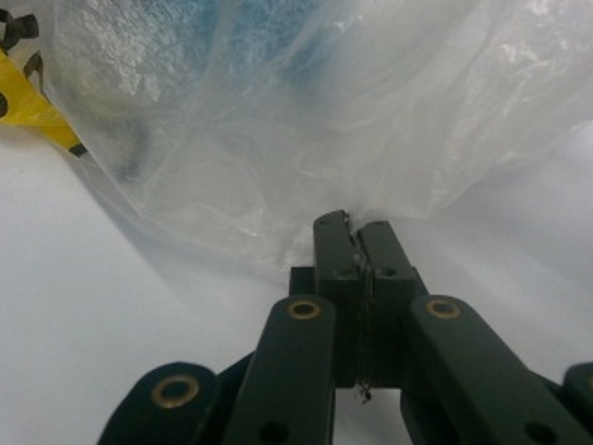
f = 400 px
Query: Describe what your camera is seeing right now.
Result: A dark two-fingered gripper is at the edge of a translucent plastic bag with something blue inside, on a white surface, with a yellow and black item at the left.
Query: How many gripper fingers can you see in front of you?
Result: Two
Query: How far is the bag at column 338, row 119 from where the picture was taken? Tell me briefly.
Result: Approximately 11.3 centimetres.
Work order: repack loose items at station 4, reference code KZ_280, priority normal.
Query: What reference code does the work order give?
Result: KZ_280
